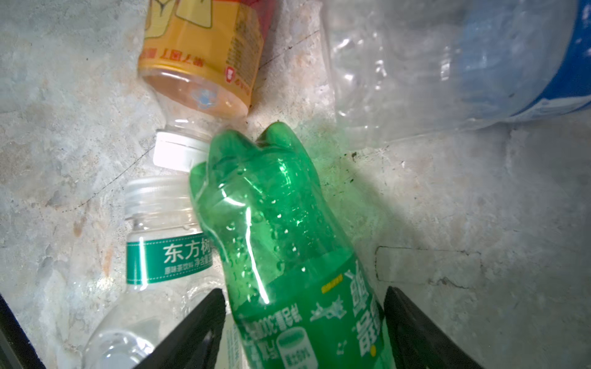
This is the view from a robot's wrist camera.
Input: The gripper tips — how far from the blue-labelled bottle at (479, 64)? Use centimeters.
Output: Approx. 10.8 centimeters.
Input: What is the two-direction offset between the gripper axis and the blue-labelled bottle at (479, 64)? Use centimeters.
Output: 6.0 centimeters right, 8.9 centimeters up.
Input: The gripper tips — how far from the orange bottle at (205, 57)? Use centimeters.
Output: Approx. 11.5 centimeters.
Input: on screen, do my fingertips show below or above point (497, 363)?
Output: Above.
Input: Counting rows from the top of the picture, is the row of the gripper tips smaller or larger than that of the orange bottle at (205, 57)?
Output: Larger.
